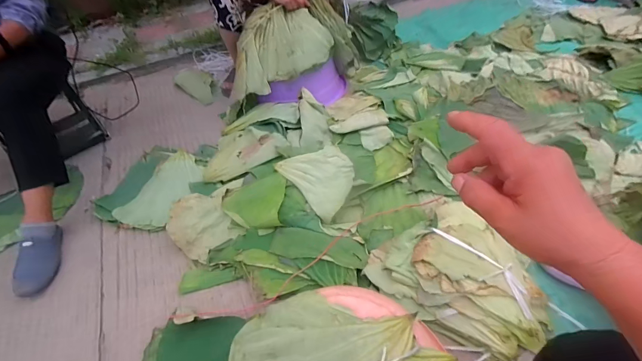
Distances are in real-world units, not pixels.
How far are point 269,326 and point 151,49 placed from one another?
1.91 m

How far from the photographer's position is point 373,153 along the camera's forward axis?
46.68 inches

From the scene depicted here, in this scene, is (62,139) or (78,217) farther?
(62,139)

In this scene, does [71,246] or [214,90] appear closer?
[71,246]

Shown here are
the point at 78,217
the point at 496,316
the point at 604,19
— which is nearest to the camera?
the point at 496,316

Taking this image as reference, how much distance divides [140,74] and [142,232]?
1163 mm

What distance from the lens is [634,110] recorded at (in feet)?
4.33

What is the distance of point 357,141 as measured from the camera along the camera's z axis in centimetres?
122.7

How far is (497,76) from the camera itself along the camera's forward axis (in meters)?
1.35

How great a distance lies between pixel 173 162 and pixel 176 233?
0.34 metres

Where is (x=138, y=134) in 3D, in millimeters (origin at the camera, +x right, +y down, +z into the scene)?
(-796, -199, 1493)

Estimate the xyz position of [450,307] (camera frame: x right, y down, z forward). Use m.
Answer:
(0.304, 0.298, 0.807)

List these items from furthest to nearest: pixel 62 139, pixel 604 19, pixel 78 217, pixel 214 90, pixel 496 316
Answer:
pixel 604 19
pixel 214 90
pixel 62 139
pixel 78 217
pixel 496 316

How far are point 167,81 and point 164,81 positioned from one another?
0.061 ft

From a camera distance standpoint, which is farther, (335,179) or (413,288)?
(335,179)

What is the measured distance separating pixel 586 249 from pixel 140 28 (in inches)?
109.31

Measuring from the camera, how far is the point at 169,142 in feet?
4.91

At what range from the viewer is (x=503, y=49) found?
168.7 cm

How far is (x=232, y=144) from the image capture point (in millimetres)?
1285

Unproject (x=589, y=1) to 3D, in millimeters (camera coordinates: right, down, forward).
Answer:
(1649, -1102, 2107)

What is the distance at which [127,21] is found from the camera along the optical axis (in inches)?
94.08

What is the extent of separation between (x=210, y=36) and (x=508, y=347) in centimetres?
215.7

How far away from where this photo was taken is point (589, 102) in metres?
1.20
